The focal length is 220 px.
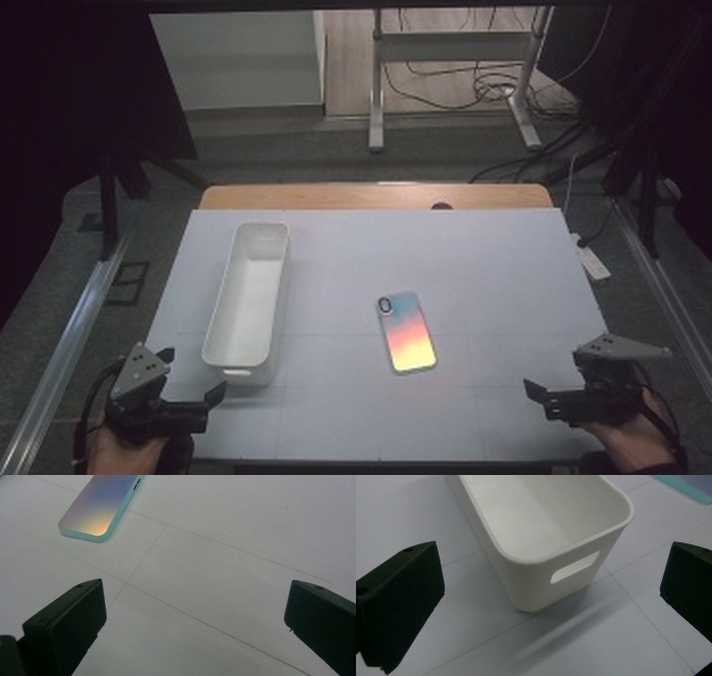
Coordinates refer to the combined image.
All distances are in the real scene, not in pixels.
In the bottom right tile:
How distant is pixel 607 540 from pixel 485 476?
23.1 cm

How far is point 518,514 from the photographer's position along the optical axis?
0.269 m

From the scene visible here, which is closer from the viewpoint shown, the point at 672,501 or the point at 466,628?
the point at 466,628

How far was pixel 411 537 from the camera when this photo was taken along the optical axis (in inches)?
9.92

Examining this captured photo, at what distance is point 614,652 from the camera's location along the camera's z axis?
189 mm

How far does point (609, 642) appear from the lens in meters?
0.193

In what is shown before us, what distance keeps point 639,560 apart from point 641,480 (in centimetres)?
14.2

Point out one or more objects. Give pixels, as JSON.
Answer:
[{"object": "slot handle", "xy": [575, 567]}]

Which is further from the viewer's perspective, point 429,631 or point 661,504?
point 661,504

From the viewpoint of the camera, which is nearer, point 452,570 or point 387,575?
point 387,575

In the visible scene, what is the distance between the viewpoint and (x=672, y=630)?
0.650 ft

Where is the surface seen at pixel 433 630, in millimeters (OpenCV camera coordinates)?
(-89, 49, 199)

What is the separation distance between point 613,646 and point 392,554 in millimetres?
243

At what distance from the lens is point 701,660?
18.6 cm

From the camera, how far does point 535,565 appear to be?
0.122m

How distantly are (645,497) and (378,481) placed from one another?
36.4 cm

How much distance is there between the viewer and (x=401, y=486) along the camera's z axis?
297mm

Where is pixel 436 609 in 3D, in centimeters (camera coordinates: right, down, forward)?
(-9.1, 3.2, 20.8)
